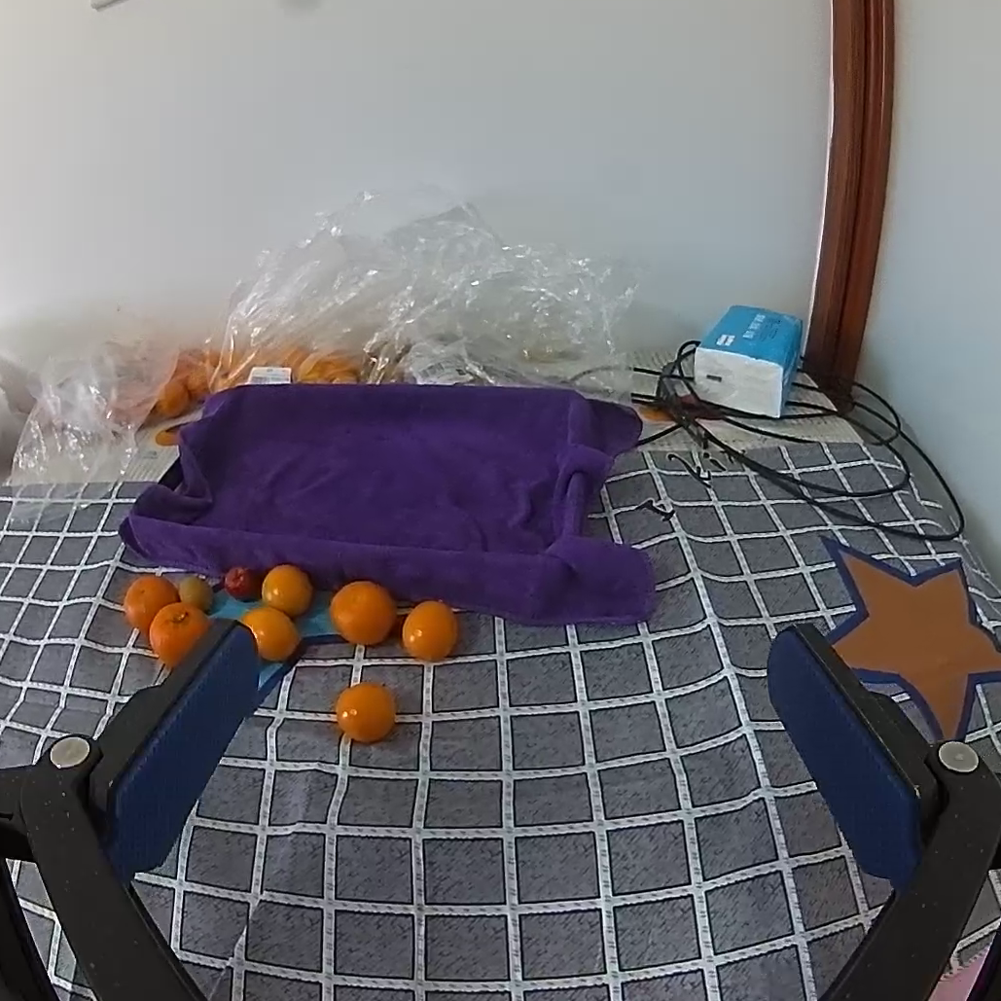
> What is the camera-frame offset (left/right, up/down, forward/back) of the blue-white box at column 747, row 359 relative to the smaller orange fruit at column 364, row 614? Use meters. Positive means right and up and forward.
(+0.302, +0.180, +0.184)
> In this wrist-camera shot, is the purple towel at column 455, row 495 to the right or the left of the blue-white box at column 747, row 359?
left
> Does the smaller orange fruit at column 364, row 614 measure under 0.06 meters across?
Yes.
